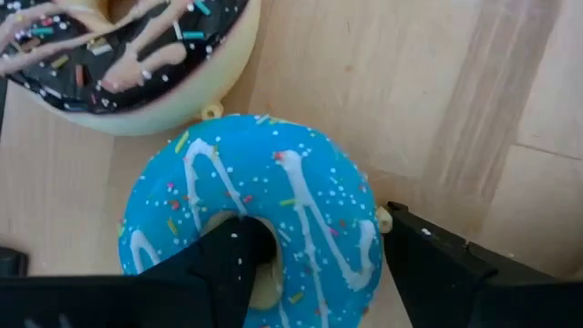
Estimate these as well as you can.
[request] Imagine arms parked at each side of the frame. Which arm, left or right, would need to stretch more to reach the brown donut at pixel (119,55)?
[reply] right
[request] Would it be wrong to deny that the brown donut at pixel (119,55) is to the right of the blue sprinkled donut at pixel (255,210), from the camera's perspective?
[reply] no
[request] If y counts upward from the bottom of the image, does max(y of the brown donut at pixel (119,55), y of the blue sprinkled donut at pixel (255,210)) equal the y of the brown donut at pixel (119,55)?
[reply] yes
